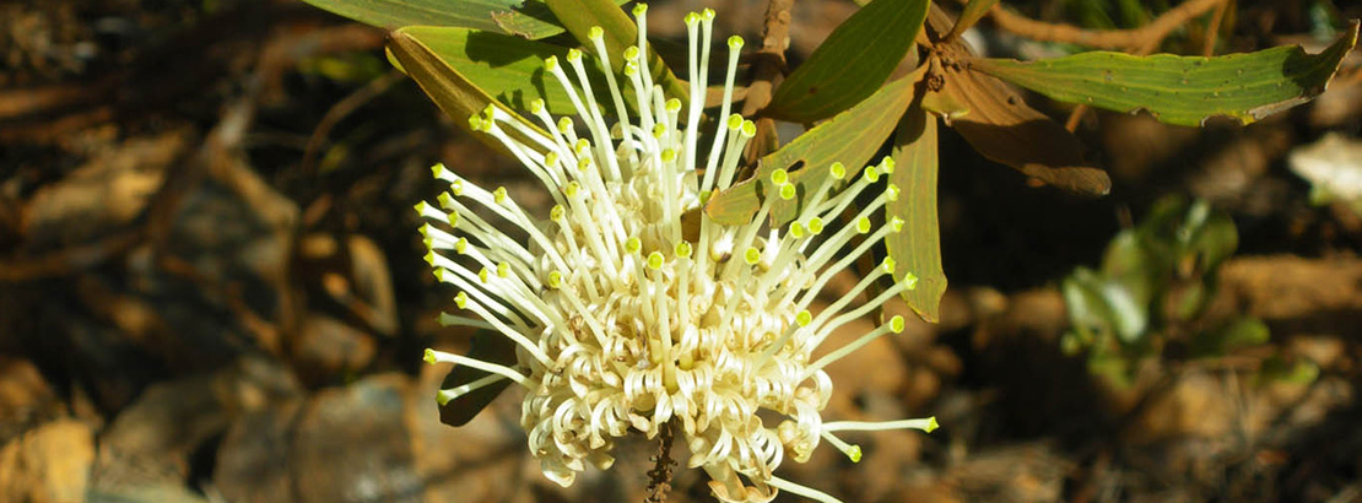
### Find the depth of the dry brown leaf at [1012, 124]. Give it in m.
0.247

### Check whether the dry brown leaf at [1012, 124] measures more than 0.03 meters from side to side.
no

### How far into the scene is the green leaf at [917, 211], counting from the camera (m)?
0.240

